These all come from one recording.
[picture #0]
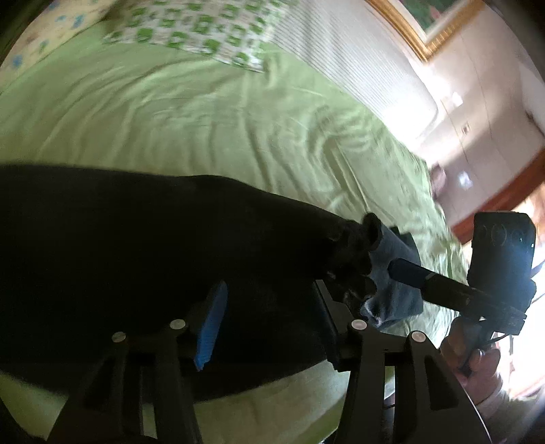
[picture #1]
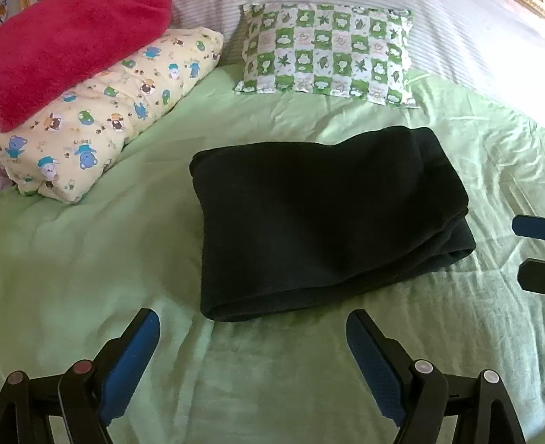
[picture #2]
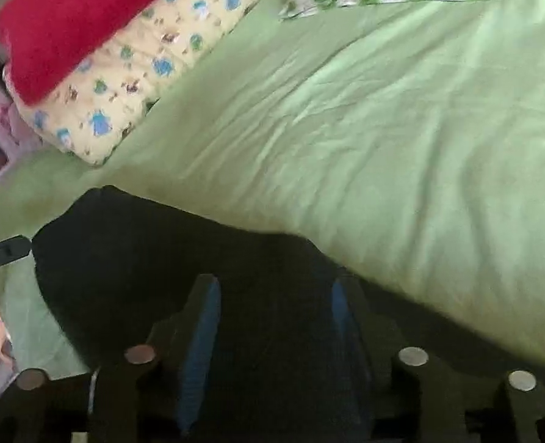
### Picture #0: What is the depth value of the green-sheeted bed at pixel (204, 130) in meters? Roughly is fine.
About 0.21 m

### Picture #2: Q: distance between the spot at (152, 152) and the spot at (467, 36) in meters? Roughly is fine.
About 0.38 m

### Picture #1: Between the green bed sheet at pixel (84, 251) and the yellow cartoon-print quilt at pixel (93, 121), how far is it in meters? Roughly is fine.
About 0.19 m

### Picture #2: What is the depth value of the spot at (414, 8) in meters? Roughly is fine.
About 0.35 m

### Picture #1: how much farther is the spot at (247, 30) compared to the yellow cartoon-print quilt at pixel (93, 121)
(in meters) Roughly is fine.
About 0.18 m

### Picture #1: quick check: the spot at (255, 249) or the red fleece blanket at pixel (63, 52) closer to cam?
The spot at (255, 249)

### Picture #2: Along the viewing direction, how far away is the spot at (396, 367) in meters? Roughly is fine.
About 0.08 m

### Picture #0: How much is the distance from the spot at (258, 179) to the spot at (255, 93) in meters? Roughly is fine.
About 0.21 m

